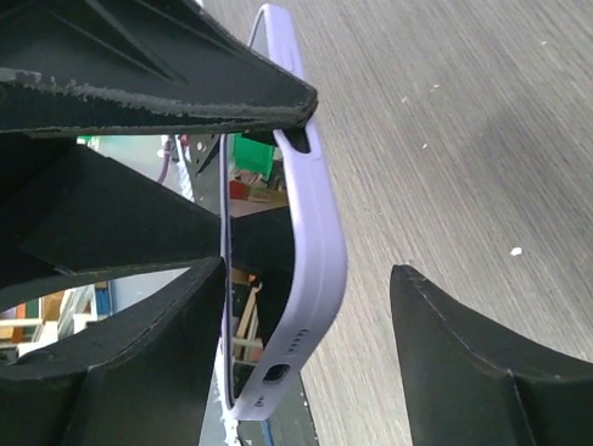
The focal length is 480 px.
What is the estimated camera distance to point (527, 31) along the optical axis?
0.216 metres

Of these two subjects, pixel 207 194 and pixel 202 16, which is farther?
pixel 207 194

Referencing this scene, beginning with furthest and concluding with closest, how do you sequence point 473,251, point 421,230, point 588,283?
point 421,230 → point 473,251 → point 588,283

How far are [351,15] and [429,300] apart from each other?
273mm

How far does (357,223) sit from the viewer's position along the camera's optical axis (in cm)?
30.6

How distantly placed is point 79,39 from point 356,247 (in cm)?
21.6

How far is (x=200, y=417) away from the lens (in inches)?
4.63

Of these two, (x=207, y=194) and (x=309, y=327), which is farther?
(x=207, y=194)

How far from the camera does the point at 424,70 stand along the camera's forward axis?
268 mm

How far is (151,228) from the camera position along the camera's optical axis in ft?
0.612

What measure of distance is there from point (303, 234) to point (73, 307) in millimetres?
896

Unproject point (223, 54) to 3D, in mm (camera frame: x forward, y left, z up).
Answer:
(134, 20, 47)

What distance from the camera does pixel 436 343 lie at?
0.296ft

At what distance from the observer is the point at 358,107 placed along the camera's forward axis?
31.2 cm

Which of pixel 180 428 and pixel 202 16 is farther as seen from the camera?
pixel 202 16

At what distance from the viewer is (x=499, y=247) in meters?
0.222

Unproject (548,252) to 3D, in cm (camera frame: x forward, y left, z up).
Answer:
(20.3, -11.0, -1.3)

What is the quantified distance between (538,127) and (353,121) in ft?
0.429

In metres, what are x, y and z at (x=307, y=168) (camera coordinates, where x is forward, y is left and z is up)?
(0.119, -0.003, 0.013)

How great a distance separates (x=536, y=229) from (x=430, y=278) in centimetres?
6.5

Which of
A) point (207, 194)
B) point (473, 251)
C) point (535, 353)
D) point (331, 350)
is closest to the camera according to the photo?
point (535, 353)

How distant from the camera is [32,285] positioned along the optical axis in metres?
0.163

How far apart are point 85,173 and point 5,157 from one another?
34 mm
